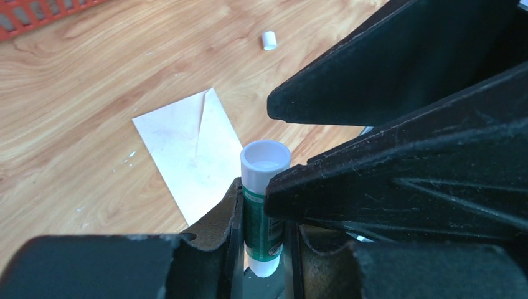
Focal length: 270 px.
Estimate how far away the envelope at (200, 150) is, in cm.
35.3
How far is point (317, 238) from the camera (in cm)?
7.4
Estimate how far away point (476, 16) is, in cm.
8.5
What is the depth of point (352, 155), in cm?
6.4
